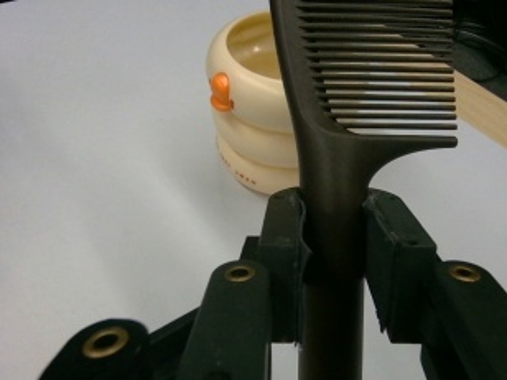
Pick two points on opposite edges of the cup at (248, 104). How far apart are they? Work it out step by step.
Real size ≈ 11.3 cm
Edge pixels: (232, 23), (266, 194)
Size in pixels = sqrt((266 - 232)^2 + (194 - 23)^2) = 174 px
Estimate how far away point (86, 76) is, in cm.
33.2
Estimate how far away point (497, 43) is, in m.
1.582
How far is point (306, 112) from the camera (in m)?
0.095
